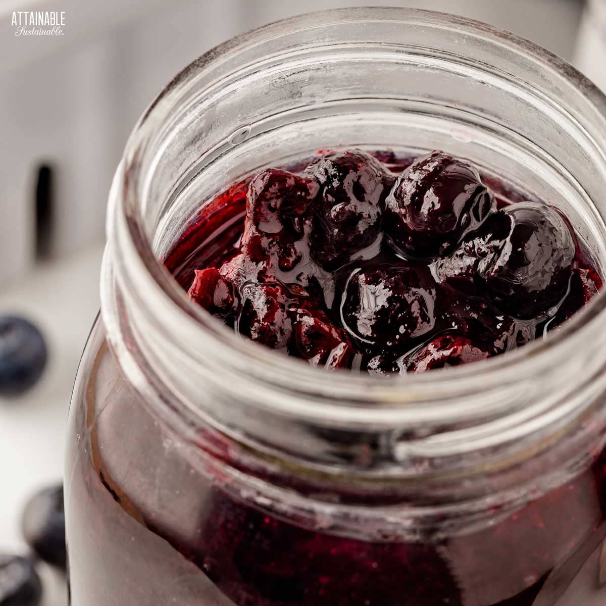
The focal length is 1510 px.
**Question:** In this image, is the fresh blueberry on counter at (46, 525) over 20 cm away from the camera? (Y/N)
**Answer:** Y

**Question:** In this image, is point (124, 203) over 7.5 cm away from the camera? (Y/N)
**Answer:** Y

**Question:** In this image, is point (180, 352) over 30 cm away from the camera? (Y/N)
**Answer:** N

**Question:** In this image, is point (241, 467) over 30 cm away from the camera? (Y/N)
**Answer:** N

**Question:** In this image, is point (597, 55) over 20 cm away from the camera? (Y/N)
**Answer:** Y

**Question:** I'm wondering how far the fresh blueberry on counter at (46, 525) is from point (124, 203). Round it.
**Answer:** roughly 13 cm

